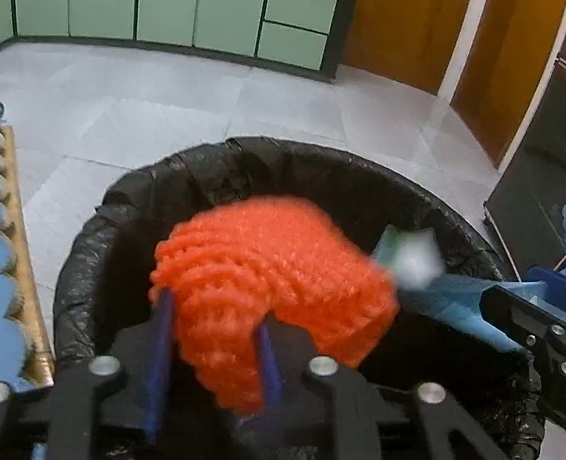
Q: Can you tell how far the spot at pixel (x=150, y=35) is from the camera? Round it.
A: ~179 centimetres
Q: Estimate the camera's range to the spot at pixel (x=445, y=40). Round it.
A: ~221 centimetres
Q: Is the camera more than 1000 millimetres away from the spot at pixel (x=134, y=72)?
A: yes
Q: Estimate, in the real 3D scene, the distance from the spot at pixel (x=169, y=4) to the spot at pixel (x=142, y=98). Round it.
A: ~74 centimetres
